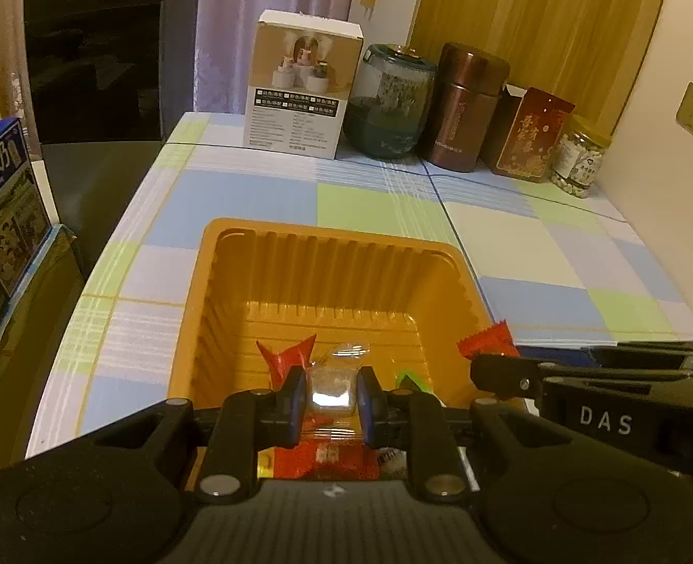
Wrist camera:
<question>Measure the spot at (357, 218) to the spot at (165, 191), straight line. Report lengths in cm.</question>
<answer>22.8cm</answer>
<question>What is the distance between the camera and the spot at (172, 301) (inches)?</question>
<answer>11.9in</answer>
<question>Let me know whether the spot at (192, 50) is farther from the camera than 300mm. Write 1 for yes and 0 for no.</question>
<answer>1</answer>
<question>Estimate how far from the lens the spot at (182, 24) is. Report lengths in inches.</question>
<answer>24.2in</answer>
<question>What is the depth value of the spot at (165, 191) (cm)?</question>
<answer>40.4cm</answer>
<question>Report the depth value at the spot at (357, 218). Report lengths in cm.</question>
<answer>44.0cm</answer>
